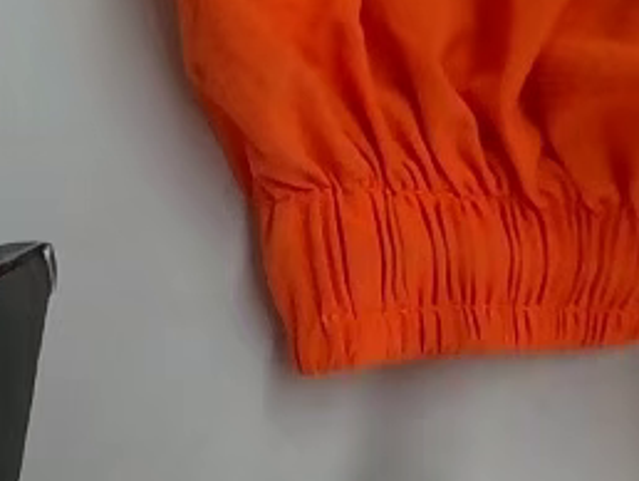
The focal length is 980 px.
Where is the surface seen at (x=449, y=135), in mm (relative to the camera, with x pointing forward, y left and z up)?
(146, -19, 16)

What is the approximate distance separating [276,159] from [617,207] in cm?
5.6

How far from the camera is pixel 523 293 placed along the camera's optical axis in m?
0.152

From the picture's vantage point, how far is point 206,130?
5.95 inches

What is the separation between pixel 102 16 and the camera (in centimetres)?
15.0

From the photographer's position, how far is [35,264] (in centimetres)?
9.8

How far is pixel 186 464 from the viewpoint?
143mm

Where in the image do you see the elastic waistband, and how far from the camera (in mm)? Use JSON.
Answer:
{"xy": [464, 276], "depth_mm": 148}

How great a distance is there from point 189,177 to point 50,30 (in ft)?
0.100

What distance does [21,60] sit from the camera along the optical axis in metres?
0.143

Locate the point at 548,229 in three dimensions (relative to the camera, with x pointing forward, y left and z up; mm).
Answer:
(152, -35, 2)

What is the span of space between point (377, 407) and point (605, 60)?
6.3cm

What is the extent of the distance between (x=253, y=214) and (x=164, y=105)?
22 millimetres

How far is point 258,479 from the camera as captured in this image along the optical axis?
148mm

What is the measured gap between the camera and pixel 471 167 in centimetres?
14.8
